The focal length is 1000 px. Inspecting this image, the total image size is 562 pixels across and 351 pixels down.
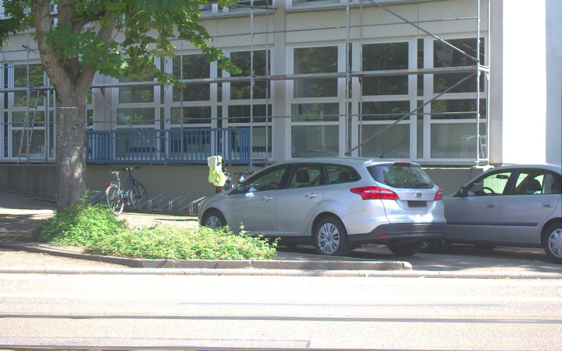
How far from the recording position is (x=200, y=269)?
1288 cm

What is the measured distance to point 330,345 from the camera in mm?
7622

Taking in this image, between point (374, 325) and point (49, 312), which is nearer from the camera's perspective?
point (374, 325)

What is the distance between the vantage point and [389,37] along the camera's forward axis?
924 inches

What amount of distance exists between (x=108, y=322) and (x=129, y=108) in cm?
1920

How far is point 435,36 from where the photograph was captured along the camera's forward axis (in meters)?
22.9

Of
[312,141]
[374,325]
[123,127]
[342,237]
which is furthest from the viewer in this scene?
[123,127]

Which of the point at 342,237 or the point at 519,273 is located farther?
the point at 342,237

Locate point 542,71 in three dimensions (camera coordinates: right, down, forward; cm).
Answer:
(629, -237, 2394)

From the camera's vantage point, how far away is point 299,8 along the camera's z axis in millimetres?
24656

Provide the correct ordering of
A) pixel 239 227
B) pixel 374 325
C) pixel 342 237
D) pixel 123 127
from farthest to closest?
pixel 123 127 > pixel 239 227 > pixel 342 237 > pixel 374 325

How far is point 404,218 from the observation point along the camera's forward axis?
1384 cm

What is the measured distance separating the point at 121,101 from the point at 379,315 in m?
19.3

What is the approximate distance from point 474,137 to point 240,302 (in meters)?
13.6

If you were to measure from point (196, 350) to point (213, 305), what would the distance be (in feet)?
8.02

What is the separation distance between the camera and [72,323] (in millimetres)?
8569

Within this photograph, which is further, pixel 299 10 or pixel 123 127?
pixel 123 127

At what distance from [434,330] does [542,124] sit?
652 inches

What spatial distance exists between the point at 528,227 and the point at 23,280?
23.4 ft

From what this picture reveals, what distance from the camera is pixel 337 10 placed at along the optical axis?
79.0ft

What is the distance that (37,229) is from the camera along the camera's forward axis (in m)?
19.4

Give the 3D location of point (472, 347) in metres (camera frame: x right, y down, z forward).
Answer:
(1.46, 1.32, 7.58)

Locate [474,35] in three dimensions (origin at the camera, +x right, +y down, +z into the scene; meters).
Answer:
(4.39, -3.05, 22.49)
